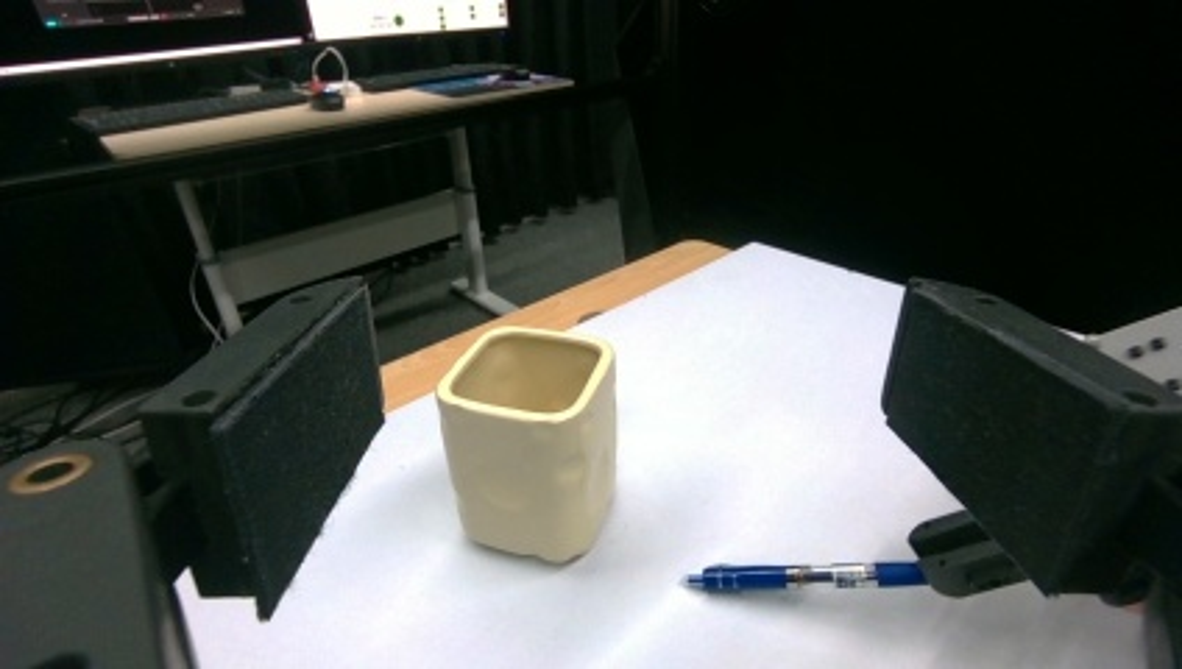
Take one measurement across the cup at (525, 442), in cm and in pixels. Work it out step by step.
Physical size ≈ 12.6 cm
Edges: (525, 330), (525, 553)
Size in pixels = 553 - 330 = 223 px
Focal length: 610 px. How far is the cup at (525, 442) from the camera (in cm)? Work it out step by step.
Depth = focal length × physical size / size in pixels = 610 × 12.6 / 223 = 34.5 cm
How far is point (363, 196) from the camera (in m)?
2.113
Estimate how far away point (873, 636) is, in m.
0.296
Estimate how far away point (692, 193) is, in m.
1.516
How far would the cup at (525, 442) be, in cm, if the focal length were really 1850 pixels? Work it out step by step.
Depth = focal length × physical size / size in pixels = 1850 × 12.6 / 223 = 104.5 cm
